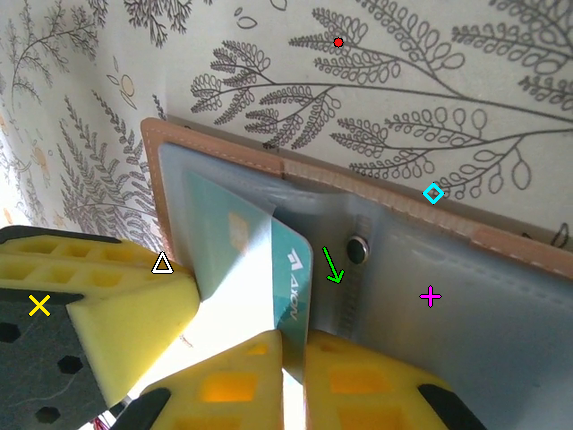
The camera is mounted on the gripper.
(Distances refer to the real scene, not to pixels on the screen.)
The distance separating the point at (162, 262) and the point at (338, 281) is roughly 6.9 cm.
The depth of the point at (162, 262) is 12.5 cm.
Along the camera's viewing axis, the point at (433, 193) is 6.8 cm out.
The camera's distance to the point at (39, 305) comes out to 8.8 cm.
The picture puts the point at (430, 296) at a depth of 7.0 cm.
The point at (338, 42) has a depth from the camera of 7.0 cm.
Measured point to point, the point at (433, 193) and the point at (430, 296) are 2.1 cm apart.
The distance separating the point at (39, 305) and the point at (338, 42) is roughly 9.5 cm.
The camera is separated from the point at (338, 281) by 8.7 cm.
